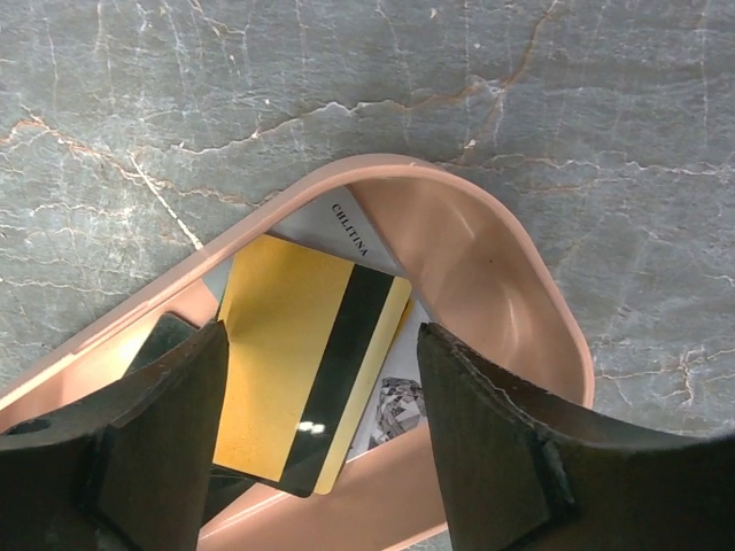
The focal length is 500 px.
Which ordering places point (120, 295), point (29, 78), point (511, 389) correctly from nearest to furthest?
point (511, 389) → point (29, 78) → point (120, 295)

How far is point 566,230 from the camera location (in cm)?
15.9

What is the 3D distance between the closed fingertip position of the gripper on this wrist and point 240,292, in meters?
0.030

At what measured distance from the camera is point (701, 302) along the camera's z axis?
16.9 centimetres

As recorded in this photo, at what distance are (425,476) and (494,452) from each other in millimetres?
94

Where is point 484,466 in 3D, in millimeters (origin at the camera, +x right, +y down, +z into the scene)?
(21, 36, 94)

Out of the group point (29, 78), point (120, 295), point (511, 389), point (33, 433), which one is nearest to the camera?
point (33, 433)

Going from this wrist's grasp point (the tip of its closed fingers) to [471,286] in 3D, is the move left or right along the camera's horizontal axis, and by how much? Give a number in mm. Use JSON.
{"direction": "right", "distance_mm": 47}

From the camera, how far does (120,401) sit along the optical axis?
0.276 feet

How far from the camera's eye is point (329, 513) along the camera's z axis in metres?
0.182

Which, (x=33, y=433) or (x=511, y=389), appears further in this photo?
(x=511, y=389)

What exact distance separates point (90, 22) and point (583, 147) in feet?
0.477

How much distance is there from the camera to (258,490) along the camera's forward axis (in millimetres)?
184

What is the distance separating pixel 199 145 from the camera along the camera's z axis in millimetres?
145

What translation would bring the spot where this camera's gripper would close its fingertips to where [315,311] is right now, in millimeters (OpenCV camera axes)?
(-3, -6, 8)

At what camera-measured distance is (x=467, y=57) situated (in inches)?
5.52

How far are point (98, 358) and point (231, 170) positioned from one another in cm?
8.1

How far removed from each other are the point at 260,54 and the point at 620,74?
3.97 inches

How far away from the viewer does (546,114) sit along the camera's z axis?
0.146 meters

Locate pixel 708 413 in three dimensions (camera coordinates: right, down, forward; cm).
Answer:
(12.0, 4.9, 18.4)

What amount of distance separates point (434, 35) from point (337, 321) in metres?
0.088

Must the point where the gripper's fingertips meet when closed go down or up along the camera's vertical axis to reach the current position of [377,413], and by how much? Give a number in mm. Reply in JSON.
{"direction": "down", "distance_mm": 30}

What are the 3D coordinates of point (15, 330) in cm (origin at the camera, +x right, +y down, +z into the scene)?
(-12.3, 1.9, 16.3)

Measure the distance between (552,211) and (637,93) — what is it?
0.039 m

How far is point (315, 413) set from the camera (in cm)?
16.5

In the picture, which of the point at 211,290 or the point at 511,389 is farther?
the point at 211,290

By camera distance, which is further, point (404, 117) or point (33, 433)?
point (404, 117)
